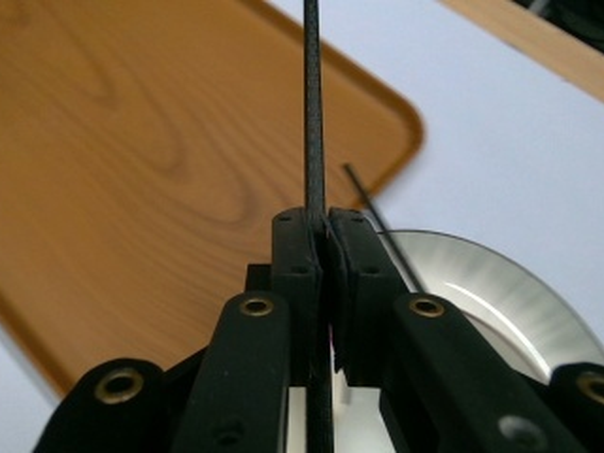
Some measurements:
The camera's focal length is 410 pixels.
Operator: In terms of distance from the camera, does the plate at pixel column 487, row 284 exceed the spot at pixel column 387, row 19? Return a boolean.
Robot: False
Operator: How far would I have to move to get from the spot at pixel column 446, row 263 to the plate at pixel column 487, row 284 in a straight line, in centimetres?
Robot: The distance is about 2.4 centimetres.
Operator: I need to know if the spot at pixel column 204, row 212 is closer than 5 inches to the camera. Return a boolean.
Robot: False
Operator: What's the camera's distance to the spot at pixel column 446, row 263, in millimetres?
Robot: Approximately 222 millimetres.
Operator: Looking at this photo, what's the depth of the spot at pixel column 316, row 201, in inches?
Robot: Its depth is about 4.5 inches.
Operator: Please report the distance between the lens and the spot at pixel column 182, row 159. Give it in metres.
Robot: 0.247 metres or so.
